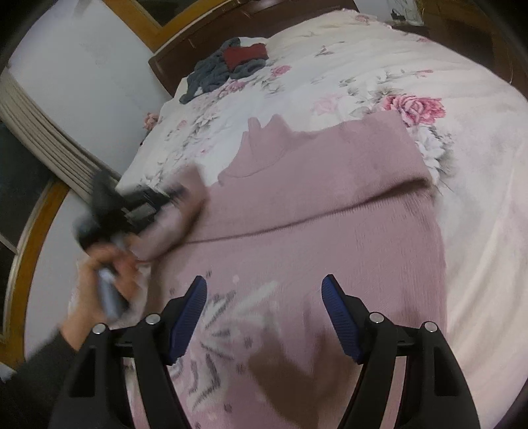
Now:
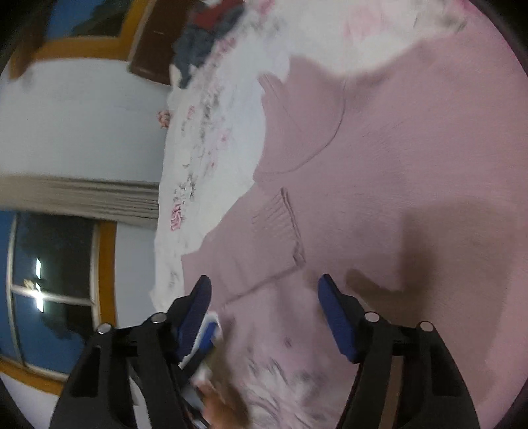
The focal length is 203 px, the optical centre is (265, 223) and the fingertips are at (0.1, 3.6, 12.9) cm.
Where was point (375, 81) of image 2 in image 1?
[310, 137]
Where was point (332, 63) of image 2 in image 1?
[294, 124]
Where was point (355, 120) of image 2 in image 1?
[290, 154]
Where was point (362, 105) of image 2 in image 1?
[296, 147]
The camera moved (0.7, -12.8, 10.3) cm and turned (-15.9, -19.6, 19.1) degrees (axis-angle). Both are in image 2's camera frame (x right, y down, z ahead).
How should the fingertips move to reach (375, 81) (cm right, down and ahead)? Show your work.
Match in image 1: (310, 137)
Lens distortion: too large to triangulate
Depth: about 12.7 cm
Right of the camera: about 9.9 cm
Down from the camera: about -12.8 cm
Offset = (right, down, depth) - fingertips = (9.9, -12.8, 12.7) - (0.1, 3.6, 12.9) = (9.8, -16.4, -0.2) cm
Between the fingers? no
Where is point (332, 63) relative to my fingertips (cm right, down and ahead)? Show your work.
Match in image 1: (294, 124)
Lens distortion: too large to triangulate
Depth: about 16.7 cm
Right of the camera: about 7.6 cm
Down from the camera: about -18.2 cm
Offset = (right, down, depth) - fingertips = (7.6, -18.2, 16.7) - (0.1, 3.6, 12.9) = (7.5, -21.8, 3.8) cm
Between the fingers? no
